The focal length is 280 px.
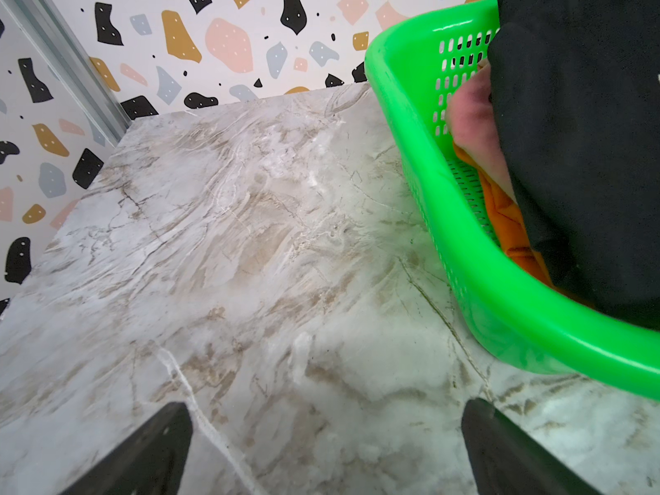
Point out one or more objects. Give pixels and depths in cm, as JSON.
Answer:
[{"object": "orange shirt", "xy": [509, 223], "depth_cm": 18.4}, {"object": "pink shirt", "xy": [474, 128], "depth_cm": 20.0}]

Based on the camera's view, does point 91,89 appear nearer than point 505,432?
No

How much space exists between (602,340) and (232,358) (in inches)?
6.83

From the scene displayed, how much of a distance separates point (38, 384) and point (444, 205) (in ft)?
0.87

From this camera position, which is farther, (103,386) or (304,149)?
(304,149)

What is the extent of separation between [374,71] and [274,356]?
170 millimetres

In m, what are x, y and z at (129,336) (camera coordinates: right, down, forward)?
(-0.141, 0.059, 0.193)

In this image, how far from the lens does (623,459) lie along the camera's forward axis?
126 millimetres

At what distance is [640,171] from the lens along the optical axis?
0.13 m

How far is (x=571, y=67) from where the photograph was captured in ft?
0.55

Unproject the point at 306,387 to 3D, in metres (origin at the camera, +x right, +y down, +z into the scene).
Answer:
(-0.014, 0.076, 0.159)

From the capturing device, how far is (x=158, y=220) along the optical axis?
0.26m

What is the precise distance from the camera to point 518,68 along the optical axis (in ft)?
0.59

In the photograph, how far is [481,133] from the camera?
19.7 centimetres

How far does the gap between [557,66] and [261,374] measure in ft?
0.83

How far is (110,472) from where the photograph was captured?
0.06m

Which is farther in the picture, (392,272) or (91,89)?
(91,89)

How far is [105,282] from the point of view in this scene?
0.741 ft
